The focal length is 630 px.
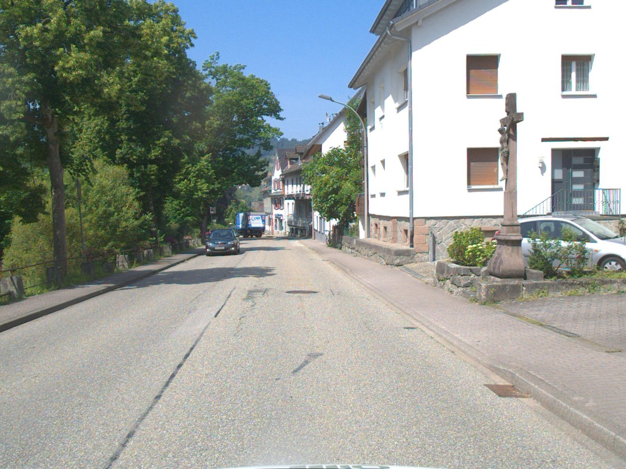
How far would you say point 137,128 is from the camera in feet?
111

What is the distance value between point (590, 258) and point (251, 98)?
4988 cm

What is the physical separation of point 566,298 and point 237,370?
7210 millimetres

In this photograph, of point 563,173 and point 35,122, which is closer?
point 35,122

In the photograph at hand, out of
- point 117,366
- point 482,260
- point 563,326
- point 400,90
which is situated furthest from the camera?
point 400,90

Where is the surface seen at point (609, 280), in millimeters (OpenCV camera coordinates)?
(5748, 854, 12316)

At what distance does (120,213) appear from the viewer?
85.4 feet

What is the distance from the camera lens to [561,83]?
945 inches

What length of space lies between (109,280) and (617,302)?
554 inches

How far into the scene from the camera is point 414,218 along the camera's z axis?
21.5 m

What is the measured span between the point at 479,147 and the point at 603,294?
10.5 metres

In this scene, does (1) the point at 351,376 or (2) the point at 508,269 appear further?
(2) the point at 508,269

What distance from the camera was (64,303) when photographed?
13548mm

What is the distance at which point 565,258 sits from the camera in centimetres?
1251

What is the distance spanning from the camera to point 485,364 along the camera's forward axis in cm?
741

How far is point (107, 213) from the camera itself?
26517mm

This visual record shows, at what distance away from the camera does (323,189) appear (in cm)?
3639

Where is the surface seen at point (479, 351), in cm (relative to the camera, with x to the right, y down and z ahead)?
(208, 139, 791)

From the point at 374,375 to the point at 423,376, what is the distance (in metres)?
0.51

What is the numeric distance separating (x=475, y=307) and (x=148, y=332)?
5919 millimetres

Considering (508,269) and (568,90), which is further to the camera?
(568,90)

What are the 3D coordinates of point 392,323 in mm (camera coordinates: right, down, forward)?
(1308, 1412, 10479)

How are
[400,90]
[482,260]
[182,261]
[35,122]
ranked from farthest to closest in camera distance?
[182,261] > [400,90] > [35,122] > [482,260]
